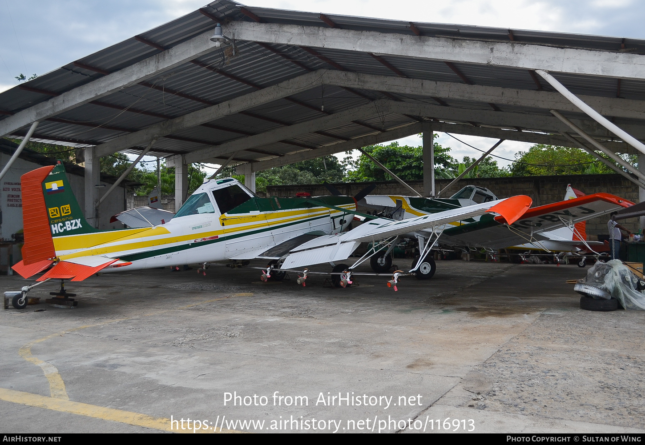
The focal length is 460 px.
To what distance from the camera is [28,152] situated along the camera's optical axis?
59.9 feet

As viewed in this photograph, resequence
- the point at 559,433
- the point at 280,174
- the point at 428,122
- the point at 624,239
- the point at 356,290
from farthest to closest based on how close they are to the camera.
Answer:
the point at 280,174, the point at 428,122, the point at 624,239, the point at 356,290, the point at 559,433

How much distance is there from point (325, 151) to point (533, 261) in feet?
38.8

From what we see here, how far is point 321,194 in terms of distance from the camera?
27.8 m

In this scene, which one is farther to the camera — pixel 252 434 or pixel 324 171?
pixel 324 171

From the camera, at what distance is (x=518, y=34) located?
8.91 meters

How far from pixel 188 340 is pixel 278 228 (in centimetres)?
607

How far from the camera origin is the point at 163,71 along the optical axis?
1216 centimetres

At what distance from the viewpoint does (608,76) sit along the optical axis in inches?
319

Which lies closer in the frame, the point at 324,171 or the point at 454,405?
the point at 454,405

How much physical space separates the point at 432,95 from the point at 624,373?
981 centimetres

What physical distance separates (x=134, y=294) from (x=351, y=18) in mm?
8189

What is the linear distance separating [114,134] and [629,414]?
62.4ft

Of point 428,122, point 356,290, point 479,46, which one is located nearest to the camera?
point 479,46

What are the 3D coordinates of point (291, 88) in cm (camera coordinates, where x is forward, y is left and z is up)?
(1510, 100, 436)

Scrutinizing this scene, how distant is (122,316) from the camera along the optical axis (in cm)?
851

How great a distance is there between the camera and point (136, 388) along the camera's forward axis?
456 centimetres

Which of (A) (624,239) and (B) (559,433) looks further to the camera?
(A) (624,239)

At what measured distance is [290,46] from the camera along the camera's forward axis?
42.5 ft

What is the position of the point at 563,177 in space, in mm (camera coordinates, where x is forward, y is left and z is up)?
(22062, -11454, 2132)

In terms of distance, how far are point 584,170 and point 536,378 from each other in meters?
34.7

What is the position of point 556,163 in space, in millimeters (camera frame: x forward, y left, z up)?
(37219, -18717, 4737)

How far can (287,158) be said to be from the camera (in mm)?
26266
